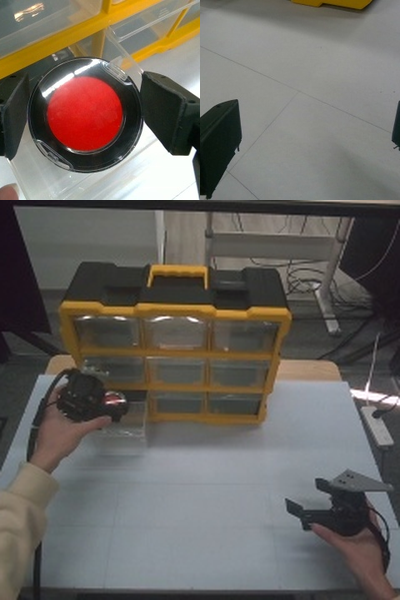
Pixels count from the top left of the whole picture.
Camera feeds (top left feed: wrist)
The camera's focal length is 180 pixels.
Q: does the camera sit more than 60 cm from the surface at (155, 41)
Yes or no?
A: No
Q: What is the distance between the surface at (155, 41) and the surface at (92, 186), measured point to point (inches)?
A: 8.1
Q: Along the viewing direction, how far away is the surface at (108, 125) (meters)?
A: 0.090
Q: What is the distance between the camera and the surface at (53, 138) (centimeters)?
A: 8.5
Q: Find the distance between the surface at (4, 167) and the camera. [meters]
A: 0.197
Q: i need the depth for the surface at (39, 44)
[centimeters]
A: 12.9
